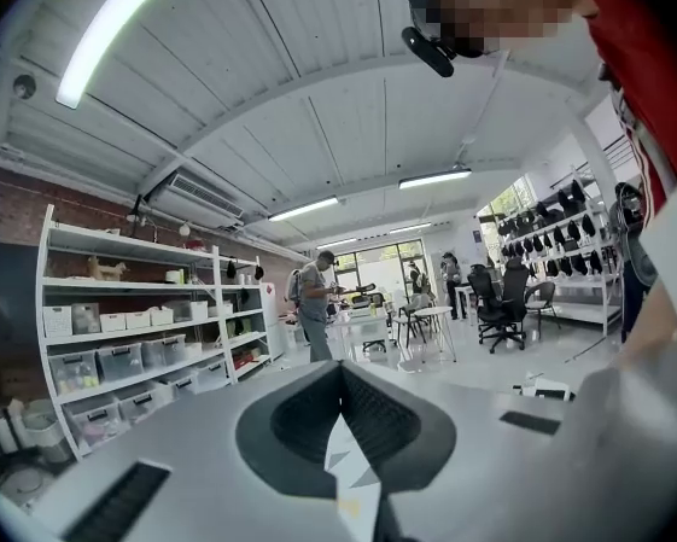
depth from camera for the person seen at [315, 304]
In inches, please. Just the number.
82
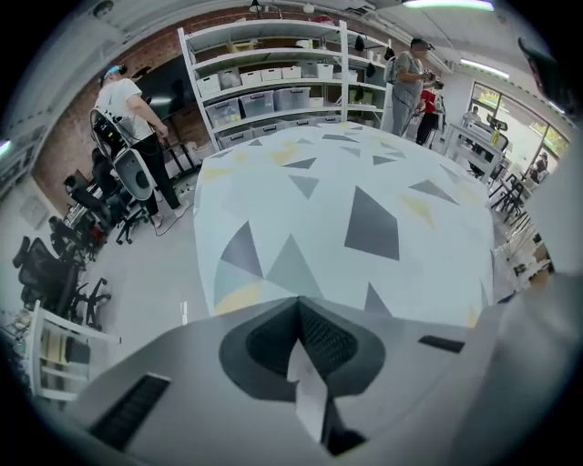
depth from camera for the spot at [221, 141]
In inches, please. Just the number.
57
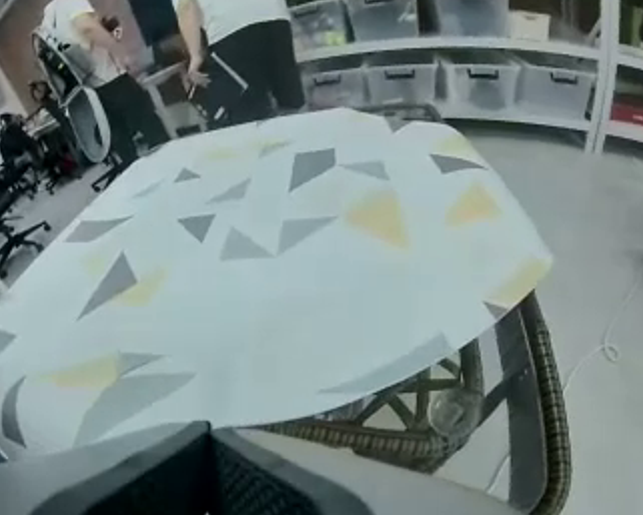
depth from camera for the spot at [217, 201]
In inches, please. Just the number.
15
